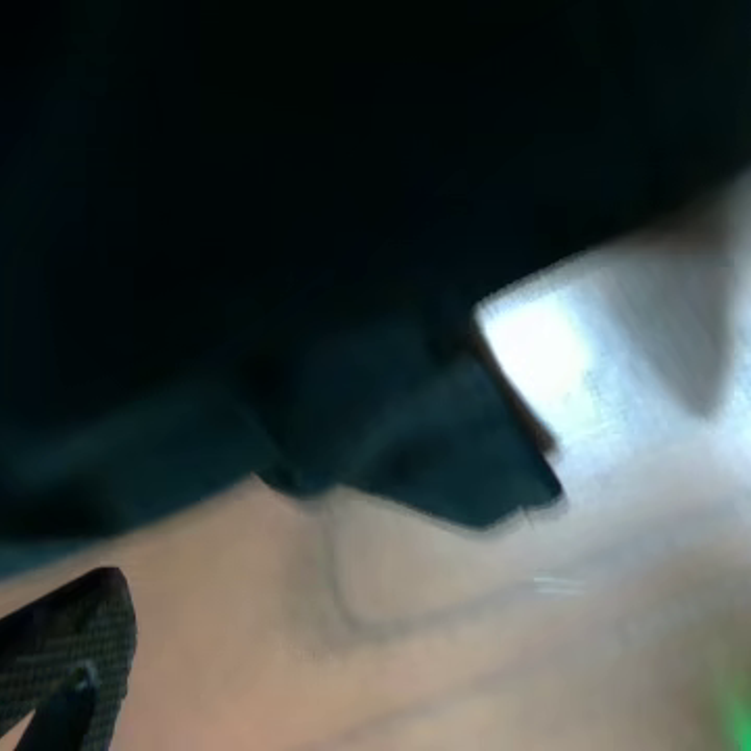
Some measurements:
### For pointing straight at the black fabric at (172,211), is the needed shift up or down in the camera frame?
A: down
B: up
B

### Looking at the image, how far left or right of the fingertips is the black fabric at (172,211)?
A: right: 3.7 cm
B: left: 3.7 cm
B

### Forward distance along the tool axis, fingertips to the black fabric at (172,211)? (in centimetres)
1.6 cm

